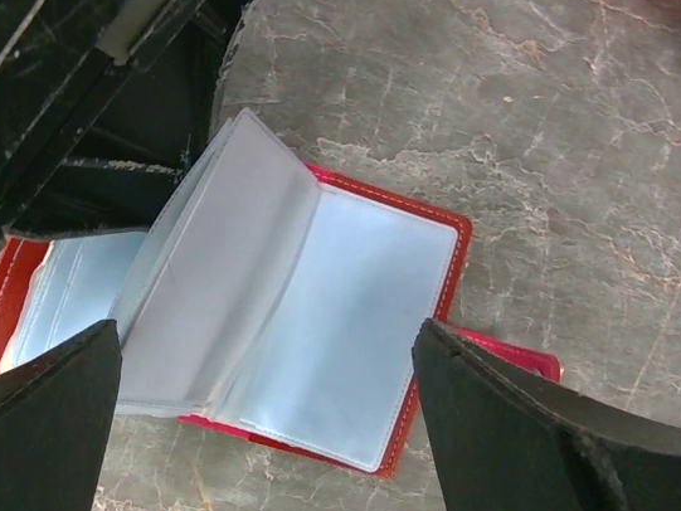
Of the spot at (286, 193) and the spot at (580, 208), which sits deeper in the scene? Use a full sentence. Answer: Measured from the camera, the farther of the spot at (286, 193) and the spot at (580, 208) is the spot at (580, 208).
Find the depth of the spot at (40, 168). Use a full sentence. Answer: The depth of the spot at (40, 168) is 9.9 centimetres.
Compared with the spot at (14, 452), is the spot at (541, 307) closer to the camera? Answer: no
Looking at this photo, what's the depth of the spot at (392, 91)? Use a full sentence. Answer: The scene depth at the spot at (392, 91) is 21.3 centimetres.
depth of the spot at (50, 132)
Use a full sentence. Answer: The z-distance from the camera to the spot at (50, 132) is 9.5 centimetres.
How far is it from the spot at (580, 208) over to the spot at (50, 132)? Use a full sentence. Answer: A straight line from the spot at (580, 208) to the spot at (50, 132) would be 19.9 centimetres long.
